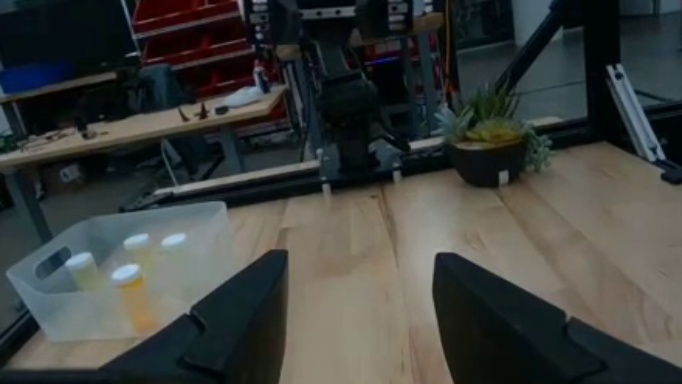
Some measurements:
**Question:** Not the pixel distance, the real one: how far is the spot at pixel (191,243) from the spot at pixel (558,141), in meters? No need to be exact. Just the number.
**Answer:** 0.56

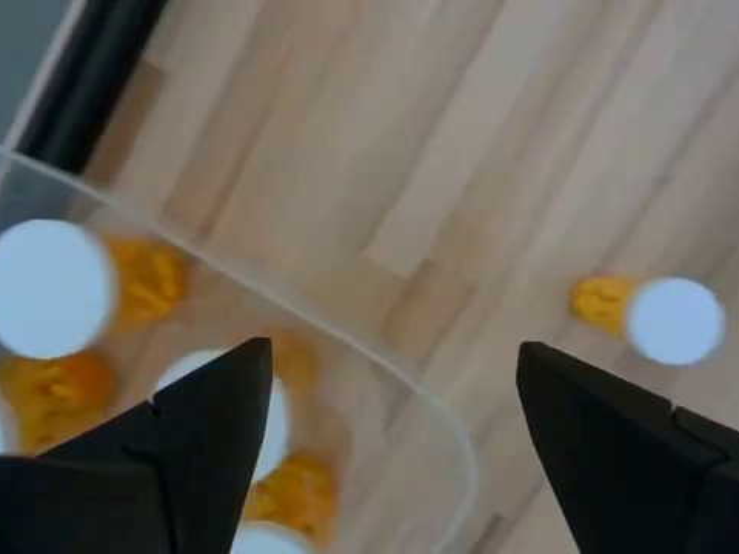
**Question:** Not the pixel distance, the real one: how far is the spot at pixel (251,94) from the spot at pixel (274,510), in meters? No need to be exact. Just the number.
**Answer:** 0.18

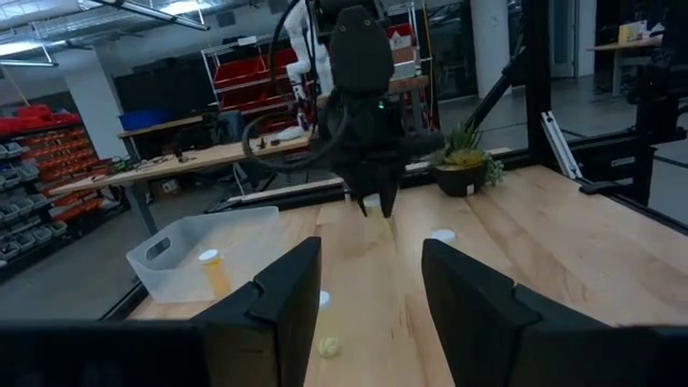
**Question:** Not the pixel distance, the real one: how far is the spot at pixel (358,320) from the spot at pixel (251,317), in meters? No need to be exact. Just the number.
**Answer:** 0.34

